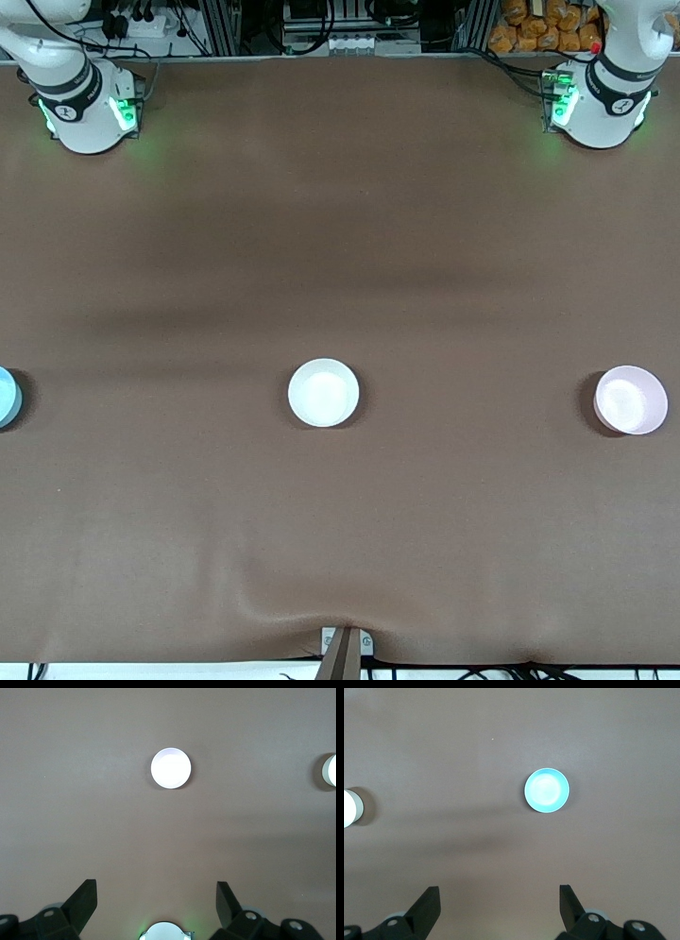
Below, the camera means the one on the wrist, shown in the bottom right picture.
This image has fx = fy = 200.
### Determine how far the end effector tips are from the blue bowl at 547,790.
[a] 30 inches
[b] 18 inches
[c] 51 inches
[b] 18 inches

